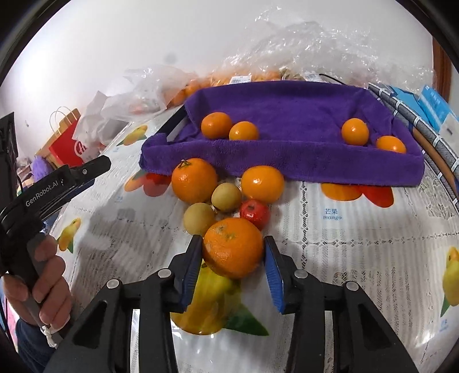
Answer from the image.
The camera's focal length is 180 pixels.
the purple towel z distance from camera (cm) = 14.6
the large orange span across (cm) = 3.7
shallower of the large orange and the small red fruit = large orange
